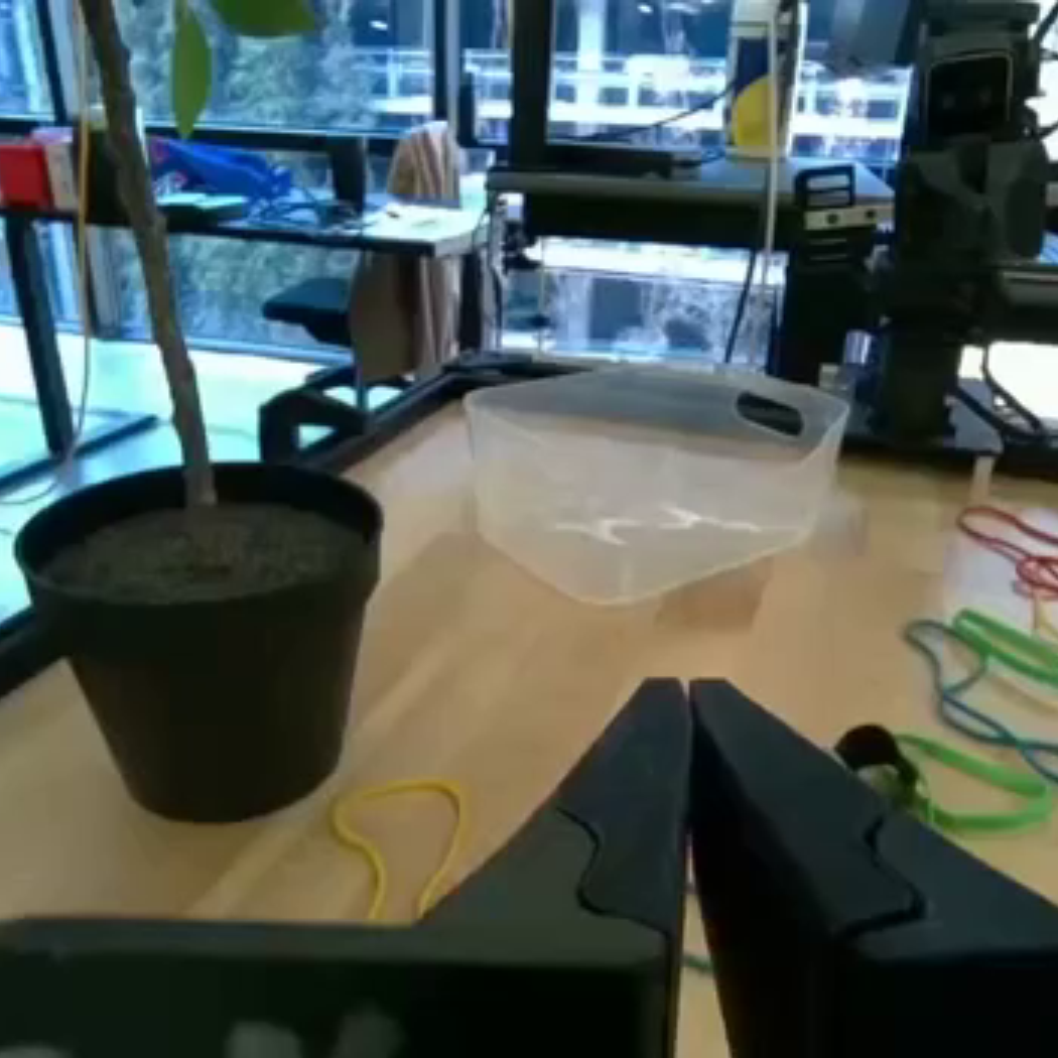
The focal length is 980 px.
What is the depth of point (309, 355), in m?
3.841
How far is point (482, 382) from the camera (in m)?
0.819
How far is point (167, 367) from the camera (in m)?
0.309
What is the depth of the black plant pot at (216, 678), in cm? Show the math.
Real size ≈ 9.5 cm
Opposite edges: (55, 642), (358, 642)
Size in the image = 358 - 55 = 303 px
Distance from the camera = focal length × real size / size in the image = 980 × 9.5 / 303 = 30.7 cm
